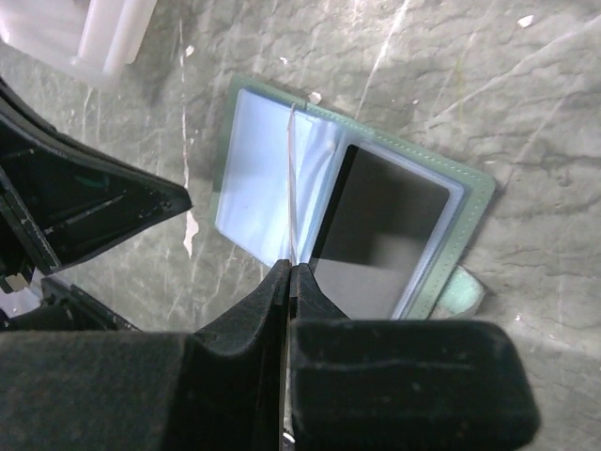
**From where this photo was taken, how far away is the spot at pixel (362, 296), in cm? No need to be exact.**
~19 cm

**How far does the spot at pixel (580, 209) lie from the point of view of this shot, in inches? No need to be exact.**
~5 in

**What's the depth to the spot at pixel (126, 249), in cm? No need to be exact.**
~36 cm

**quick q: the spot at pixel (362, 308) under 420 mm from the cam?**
Yes

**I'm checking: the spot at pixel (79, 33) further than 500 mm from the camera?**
No

